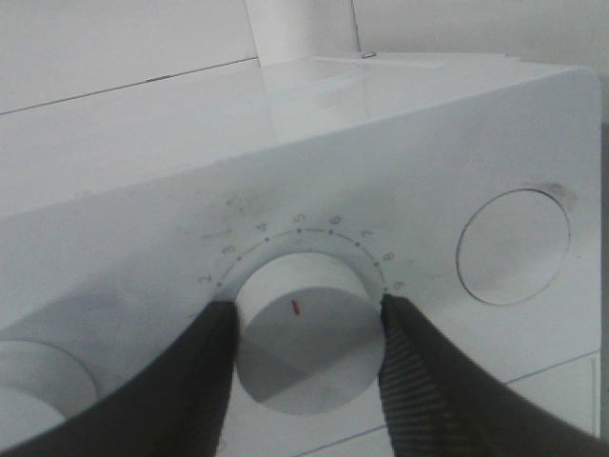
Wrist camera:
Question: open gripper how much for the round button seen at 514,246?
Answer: 3cm

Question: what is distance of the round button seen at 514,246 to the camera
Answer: 13cm

